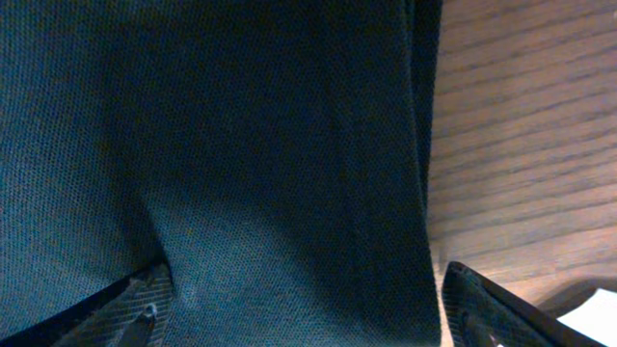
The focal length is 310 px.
**Question:** how much to move the arm left or right and up or down so it lines up with the garment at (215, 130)
**Answer:** left 0.023 metres, then up 0.048 metres

**Question:** Camera distance of the garment?
**Answer:** 0.079 metres

